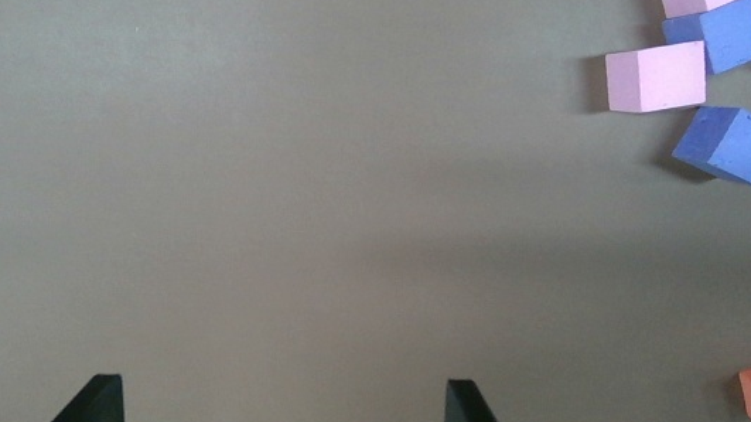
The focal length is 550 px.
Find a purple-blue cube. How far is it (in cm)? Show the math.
Location: (731, 30)
Edges: (711, 10), (729, 68)
Size in pixels = sqrt((729 - 711)^2 + (68 - 10)^2) = 61 px
True size ≈ 5.9 cm
Depth = focal length * true size / size in pixels = 550 * 5.9 / 61 = 53.2 cm
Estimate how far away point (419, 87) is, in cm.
59.0
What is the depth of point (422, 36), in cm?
57.9
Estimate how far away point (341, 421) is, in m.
0.667
